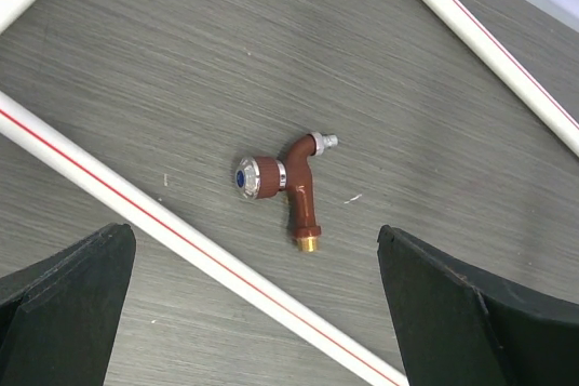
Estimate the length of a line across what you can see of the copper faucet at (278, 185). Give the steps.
Physical size: about 7.1 cm
Edge pixels: (235, 177), (312, 192)
Apparent size = sqrt((312 - 235)^2 + (192 - 177)^2) = 78 px
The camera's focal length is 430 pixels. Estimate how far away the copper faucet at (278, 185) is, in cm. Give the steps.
Distance = focal length * physical size / apparent size = 430 * 7.1 / 78 = 39.1 cm
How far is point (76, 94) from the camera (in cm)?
34.9
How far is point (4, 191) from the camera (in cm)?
32.4
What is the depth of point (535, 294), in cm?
8.4
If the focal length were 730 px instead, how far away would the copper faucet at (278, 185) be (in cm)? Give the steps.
Distance = focal length * physical size / apparent size = 730 * 7.1 / 78 = 66.4 cm
